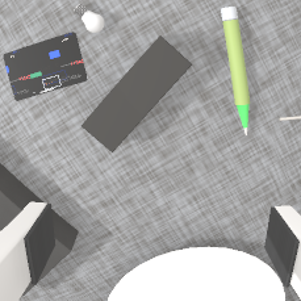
line length the card at [45, 66] to the bulb at [90, 19] - 7 cm
the block at [135, 94]–the spot at [120, 77] distance - 5 cm
point-to-point distance the spot at [254, 81]–the marker at [237, 63] - 3 cm
